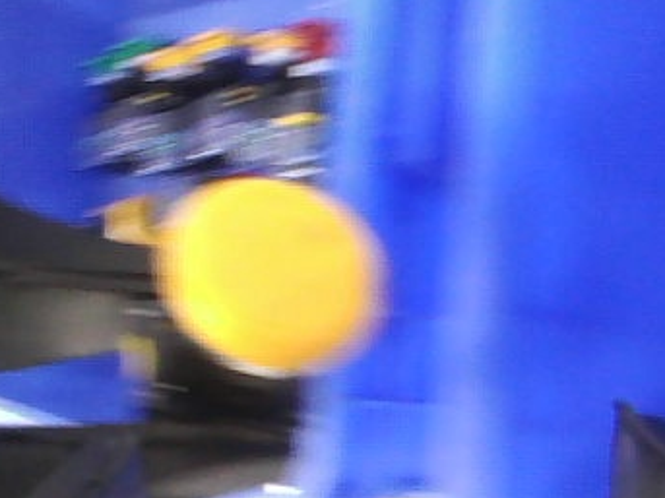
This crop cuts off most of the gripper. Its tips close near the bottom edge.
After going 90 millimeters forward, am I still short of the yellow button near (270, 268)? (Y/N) N
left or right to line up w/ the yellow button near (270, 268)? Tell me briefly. Hmm, left.
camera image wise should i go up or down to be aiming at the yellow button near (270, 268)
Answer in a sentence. I'd say up.
